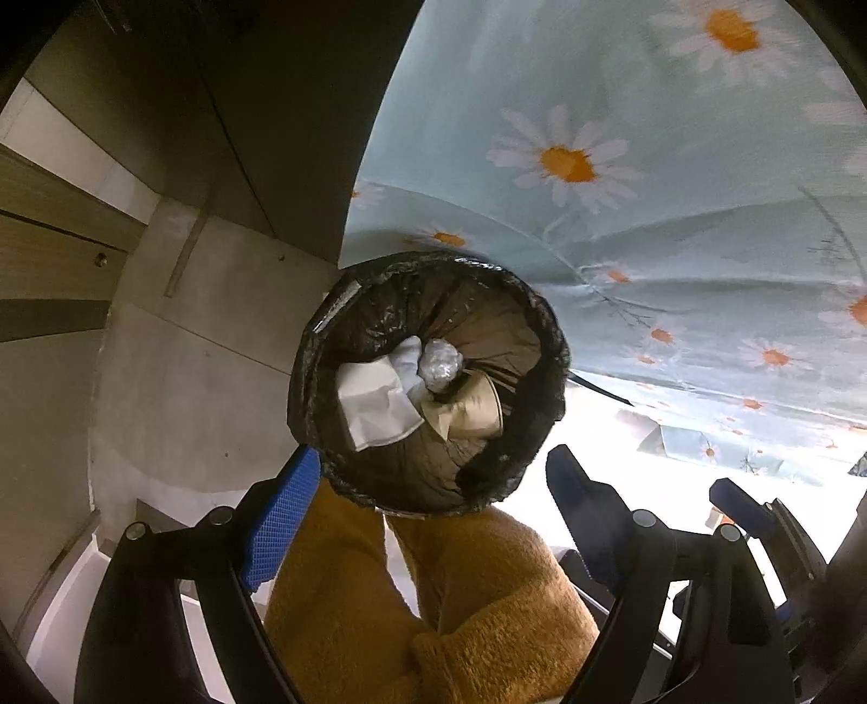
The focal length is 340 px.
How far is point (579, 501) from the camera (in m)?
0.08
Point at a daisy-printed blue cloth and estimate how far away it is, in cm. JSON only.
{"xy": [623, 190], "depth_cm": 10.5}
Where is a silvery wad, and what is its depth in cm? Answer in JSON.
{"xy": [442, 369], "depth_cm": 37.4}
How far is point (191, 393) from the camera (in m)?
0.64
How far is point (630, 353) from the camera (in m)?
0.29
